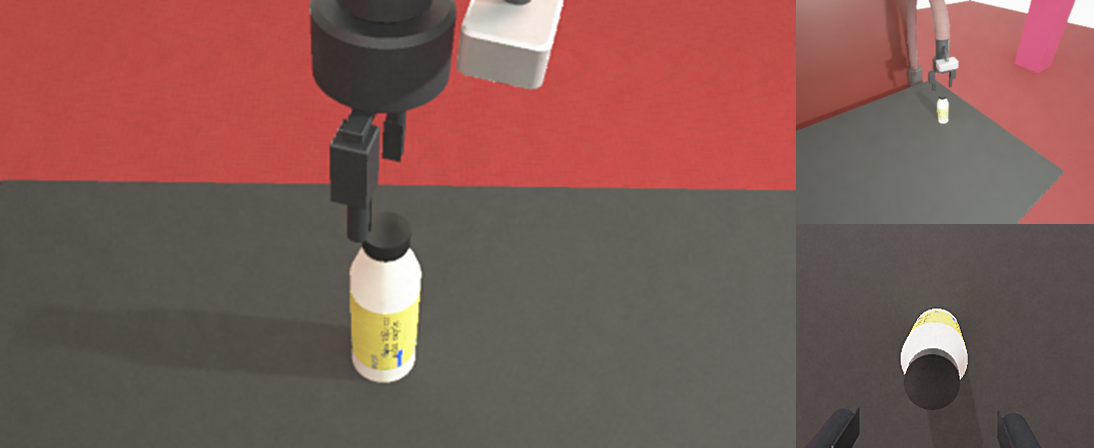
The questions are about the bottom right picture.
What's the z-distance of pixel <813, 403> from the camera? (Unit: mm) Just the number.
305
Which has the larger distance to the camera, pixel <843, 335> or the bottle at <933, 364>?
pixel <843, 335>
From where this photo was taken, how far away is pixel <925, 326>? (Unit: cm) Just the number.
19.6
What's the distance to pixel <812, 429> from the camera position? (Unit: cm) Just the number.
31.1
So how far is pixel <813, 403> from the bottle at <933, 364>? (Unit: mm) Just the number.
202
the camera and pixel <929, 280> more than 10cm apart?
yes
